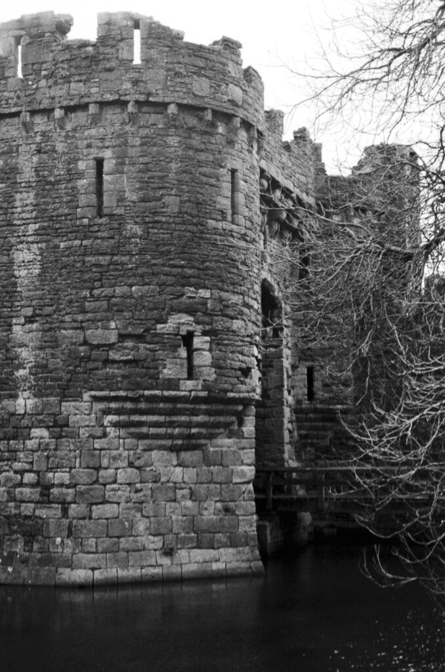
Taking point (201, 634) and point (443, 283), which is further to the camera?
point (201, 634)

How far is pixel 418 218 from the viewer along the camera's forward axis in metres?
6.51

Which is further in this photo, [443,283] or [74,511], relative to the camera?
[74,511]

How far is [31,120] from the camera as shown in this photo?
11.8 m

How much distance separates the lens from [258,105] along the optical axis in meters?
12.7

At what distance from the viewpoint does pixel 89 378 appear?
11133 millimetres

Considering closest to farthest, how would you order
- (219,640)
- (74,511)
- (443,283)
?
(443,283) < (219,640) < (74,511)

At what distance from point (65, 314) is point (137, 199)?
5.45ft

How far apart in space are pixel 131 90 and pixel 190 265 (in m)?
2.29

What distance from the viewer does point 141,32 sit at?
37.9 ft

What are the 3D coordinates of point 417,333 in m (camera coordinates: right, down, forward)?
(2.41, -0.04, 11.38)

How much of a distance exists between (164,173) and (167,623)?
5456mm

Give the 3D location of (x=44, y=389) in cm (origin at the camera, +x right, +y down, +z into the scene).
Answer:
(-218, 65, 1129)

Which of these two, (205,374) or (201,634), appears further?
(205,374)

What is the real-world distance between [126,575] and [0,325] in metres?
3.46

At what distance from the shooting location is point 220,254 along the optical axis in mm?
11750

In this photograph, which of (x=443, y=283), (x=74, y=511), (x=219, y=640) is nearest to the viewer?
(x=443, y=283)

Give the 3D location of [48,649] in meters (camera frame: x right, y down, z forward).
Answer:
(-1.53, 2.75, 8.11)

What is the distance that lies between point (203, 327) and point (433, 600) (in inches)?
164

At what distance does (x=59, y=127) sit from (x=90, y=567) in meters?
5.40

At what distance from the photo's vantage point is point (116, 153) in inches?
453

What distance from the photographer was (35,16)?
466 inches

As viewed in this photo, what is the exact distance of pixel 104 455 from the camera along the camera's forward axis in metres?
11.0
